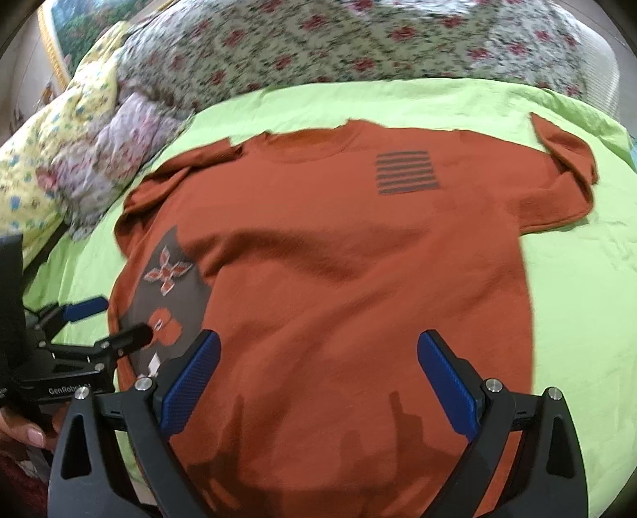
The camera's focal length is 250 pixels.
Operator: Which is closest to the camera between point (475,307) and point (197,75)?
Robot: point (475,307)
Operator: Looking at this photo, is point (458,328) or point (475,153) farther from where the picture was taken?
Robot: point (475,153)
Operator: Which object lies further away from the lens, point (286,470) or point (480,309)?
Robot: point (480,309)
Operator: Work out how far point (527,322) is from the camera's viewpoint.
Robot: approx. 5.4 inches
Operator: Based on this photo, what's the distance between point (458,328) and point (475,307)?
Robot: approx. 0.8 inches
